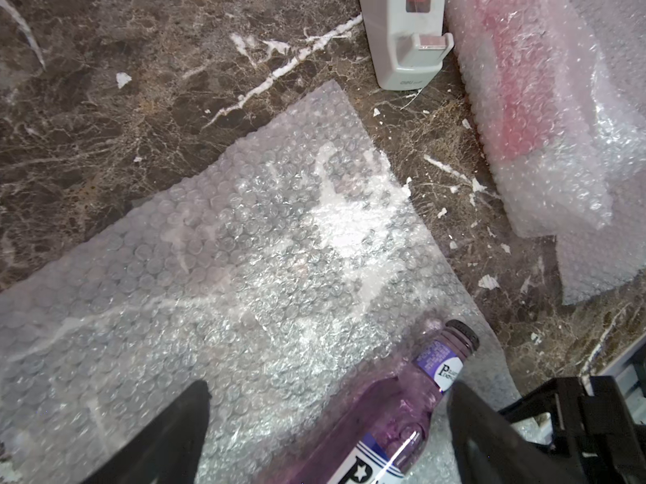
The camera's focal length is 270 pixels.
the bubble wrap roll near <275, 271> L/R of the gripper ... left
fingers to the bubble wrap roll near <275, 271> forward along the gripper's axis (m) ... 0.12
